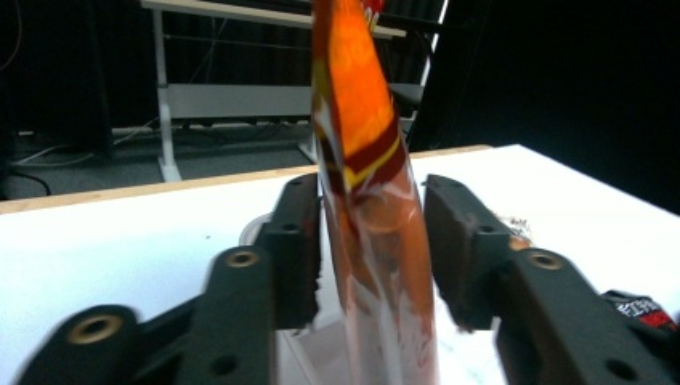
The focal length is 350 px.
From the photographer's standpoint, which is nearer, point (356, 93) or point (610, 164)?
point (356, 93)

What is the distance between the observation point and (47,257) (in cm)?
24.6

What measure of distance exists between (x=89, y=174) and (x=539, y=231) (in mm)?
1651

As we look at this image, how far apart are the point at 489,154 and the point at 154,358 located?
0.622m

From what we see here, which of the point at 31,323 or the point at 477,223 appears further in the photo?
the point at 31,323

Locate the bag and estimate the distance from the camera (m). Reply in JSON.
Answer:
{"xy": [361, 161], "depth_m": 0.070}

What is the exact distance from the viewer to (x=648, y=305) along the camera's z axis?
289 mm

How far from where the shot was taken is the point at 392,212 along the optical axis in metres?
0.074

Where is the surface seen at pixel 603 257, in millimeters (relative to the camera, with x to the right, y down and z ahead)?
(283, 69, 371)

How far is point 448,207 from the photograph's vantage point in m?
0.088

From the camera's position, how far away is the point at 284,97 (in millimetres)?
1777

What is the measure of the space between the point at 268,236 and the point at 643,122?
128.2 cm

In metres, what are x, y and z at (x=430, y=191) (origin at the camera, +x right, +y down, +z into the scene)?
(0.026, 0.000, 0.099)

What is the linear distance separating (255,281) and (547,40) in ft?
4.795

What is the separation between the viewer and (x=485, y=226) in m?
0.078

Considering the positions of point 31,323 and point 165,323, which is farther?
point 31,323

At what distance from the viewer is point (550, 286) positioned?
2.41 inches

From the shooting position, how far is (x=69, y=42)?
120.9 centimetres
